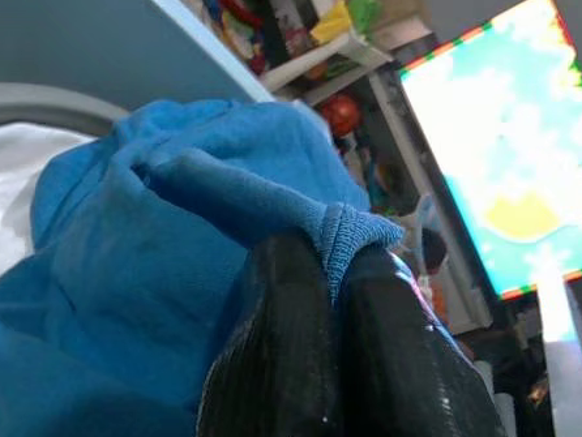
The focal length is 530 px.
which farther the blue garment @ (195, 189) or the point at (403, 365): blue garment @ (195, 189)
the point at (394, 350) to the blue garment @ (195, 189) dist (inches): 3
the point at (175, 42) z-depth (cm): 32
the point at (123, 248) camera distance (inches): 6
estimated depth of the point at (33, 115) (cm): 27
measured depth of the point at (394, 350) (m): 0.06
